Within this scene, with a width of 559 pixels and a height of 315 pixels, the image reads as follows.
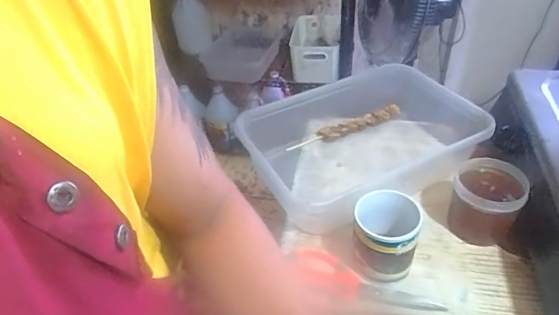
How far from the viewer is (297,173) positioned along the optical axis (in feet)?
2.35

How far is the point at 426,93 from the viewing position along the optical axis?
0.78m

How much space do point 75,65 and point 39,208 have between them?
0.07 m

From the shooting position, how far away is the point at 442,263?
564 millimetres

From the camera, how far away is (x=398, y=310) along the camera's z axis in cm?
51.3

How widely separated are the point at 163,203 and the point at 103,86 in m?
0.14

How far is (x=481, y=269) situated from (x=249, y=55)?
145.5 cm

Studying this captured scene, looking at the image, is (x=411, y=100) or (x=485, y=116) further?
(x=411, y=100)

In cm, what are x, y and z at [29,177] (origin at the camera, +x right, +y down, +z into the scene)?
(-9.8, 0.8, 16.5)

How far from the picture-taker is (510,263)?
55.7 cm

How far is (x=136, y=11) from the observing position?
0.22m

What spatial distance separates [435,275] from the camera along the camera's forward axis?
1.809 feet

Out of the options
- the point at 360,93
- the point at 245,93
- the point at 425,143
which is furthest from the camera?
the point at 245,93

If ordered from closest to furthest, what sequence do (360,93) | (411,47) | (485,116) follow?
(485,116) → (360,93) → (411,47)

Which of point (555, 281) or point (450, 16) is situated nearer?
point (555, 281)

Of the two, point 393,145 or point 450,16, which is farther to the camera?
point 450,16

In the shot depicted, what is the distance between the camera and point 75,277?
0.19 m

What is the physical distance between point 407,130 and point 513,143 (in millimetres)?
192

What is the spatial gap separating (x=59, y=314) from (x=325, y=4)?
1.93 m

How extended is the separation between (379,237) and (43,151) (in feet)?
1.30

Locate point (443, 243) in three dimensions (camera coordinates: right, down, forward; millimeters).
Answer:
(231, 120, 590)

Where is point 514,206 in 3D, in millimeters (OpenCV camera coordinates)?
(294, 61, 525)

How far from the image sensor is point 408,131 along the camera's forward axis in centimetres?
79.2
